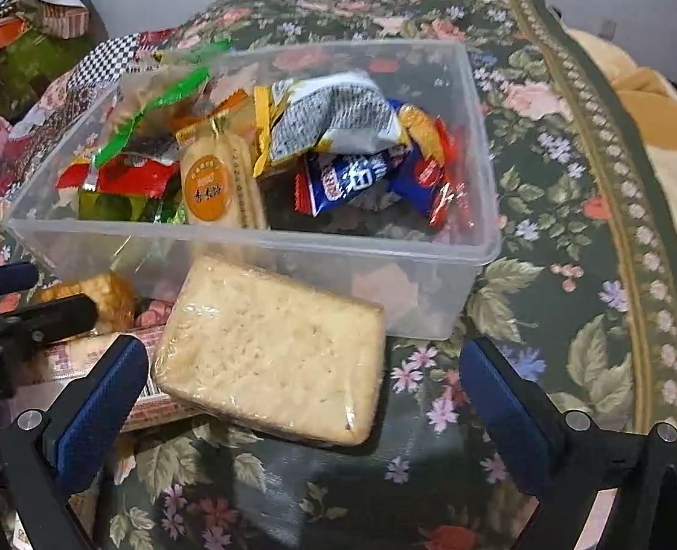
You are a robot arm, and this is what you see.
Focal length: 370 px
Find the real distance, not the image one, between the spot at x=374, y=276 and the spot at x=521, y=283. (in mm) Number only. 93
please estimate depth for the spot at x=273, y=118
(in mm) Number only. 169
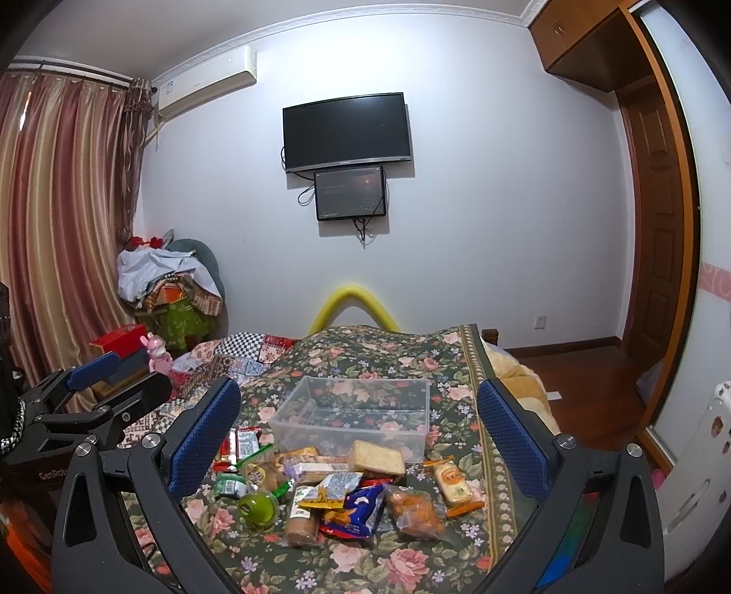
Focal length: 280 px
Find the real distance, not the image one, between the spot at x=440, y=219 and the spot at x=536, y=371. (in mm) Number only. 1153
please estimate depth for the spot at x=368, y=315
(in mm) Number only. 1749
